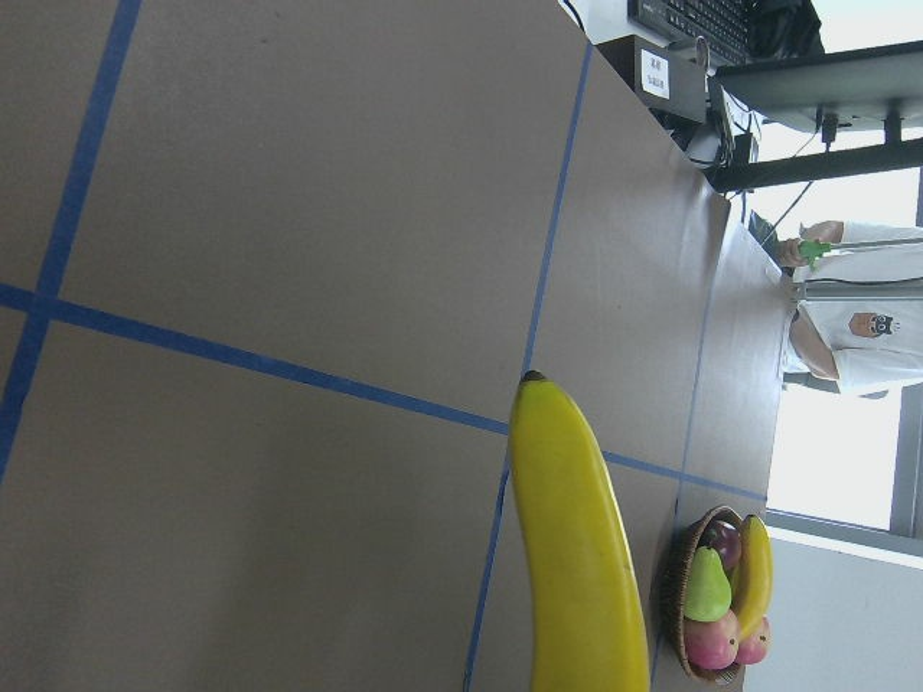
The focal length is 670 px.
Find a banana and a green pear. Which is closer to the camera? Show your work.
Banana: pixel (587, 619), depth ≈ 20.6 cm
Green pear: pixel (707, 587), depth ≈ 83.0 cm
Compare the depths: 20.6 < 83.0
Closer to the camera: banana
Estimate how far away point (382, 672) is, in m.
0.50
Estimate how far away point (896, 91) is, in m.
0.85
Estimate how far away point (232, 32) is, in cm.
38.2
